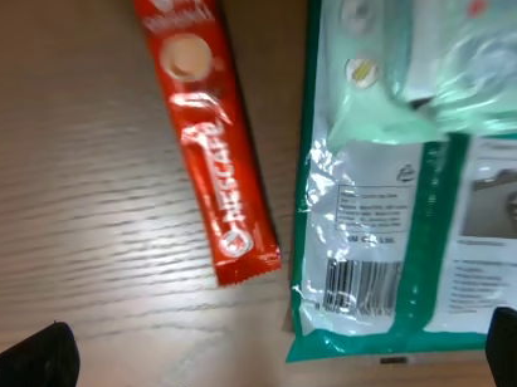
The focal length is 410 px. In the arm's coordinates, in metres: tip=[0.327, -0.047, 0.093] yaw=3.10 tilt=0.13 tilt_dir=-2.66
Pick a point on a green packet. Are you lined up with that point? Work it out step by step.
Green packet: at (425, 218)
Spot straight below the gripper: (248, 205)
Error right in the picture ≈ 0.082 m
Error up in the picture ≈ -0.008 m
Picture right, in the arm's axes = (cos(yaw), sin(yaw)) = (cos(3.10), sin(3.10)) = (-0.999, 0.042)
Picture up, in the arm's axes = (-sin(yaw), cos(yaw)) = (-0.042, -0.999)
Move = error right × picture right + error up × picture up = 0.082 × (-0.999, 0.042) + (-0.008) × (-0.042, -0.999) = (-0.082, 0.011) m
Target = tip + move = (0.327, -0.047) + (-0.082, 0.011) = (0.245, -0.036) m
Length of the move = √((-0.082)² + 0.011²) = 0.083 m
Lined up (within 0.02 m)? 0.083 ≥ 0.02, so no
